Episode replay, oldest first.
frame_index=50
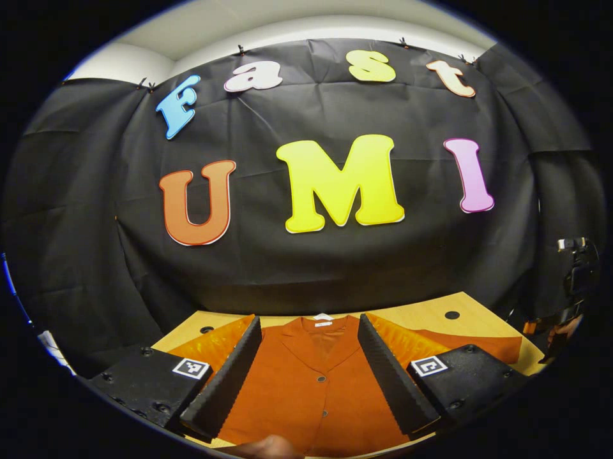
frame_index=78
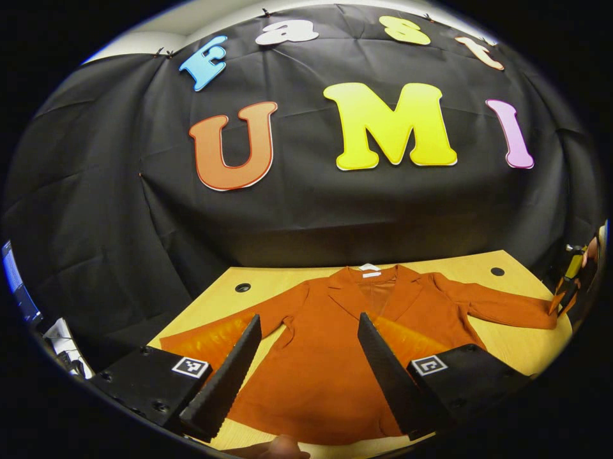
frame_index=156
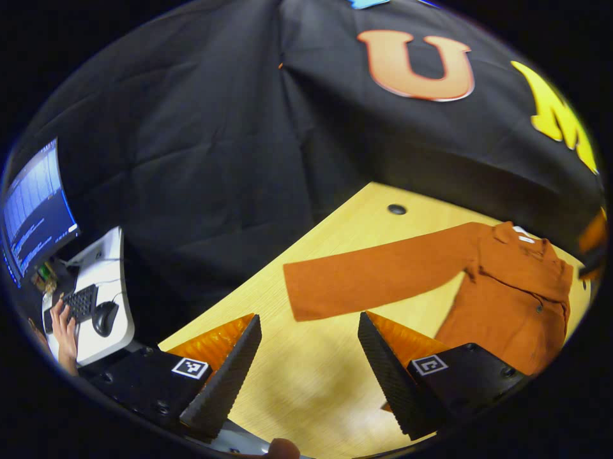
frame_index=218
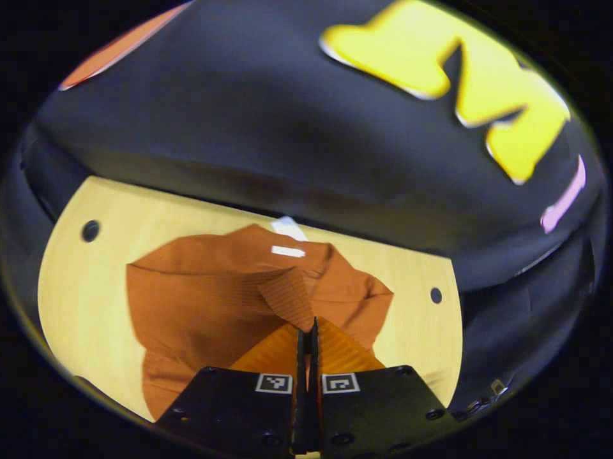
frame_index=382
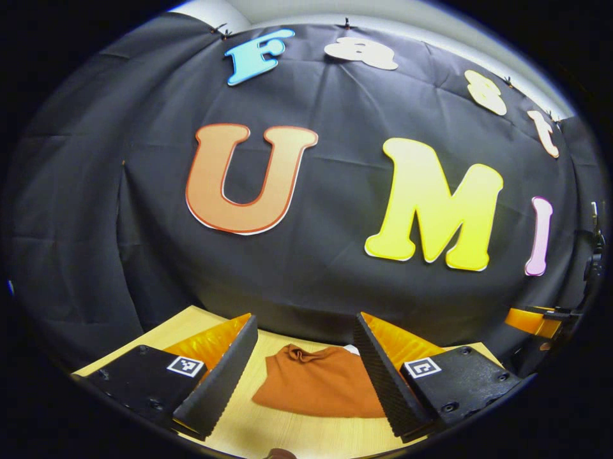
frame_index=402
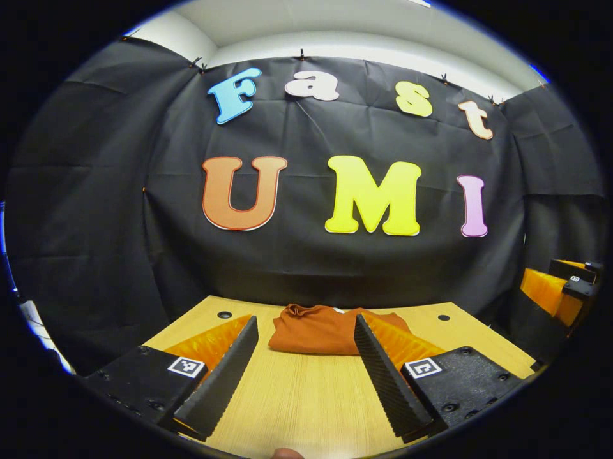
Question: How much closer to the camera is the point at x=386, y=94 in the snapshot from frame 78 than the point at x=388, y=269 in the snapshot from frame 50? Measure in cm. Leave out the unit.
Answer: 16.0

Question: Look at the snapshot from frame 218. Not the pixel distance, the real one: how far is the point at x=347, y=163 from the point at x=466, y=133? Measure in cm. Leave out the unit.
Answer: 15.8

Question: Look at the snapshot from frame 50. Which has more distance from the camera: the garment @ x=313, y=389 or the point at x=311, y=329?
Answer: point at x=311, y=329

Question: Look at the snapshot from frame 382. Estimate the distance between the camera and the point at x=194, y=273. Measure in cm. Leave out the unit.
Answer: 42.9

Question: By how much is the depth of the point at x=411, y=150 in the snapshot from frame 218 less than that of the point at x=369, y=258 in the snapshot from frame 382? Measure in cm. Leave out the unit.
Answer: 18.8

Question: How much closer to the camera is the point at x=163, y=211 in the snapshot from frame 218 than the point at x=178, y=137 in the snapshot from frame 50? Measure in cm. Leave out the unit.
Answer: 25.9

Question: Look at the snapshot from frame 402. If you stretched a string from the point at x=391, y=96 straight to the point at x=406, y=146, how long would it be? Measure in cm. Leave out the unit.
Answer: 29.6

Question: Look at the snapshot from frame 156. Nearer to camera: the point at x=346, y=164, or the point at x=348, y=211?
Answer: point at x=348, y=211

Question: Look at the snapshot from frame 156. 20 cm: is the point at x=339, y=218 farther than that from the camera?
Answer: yes

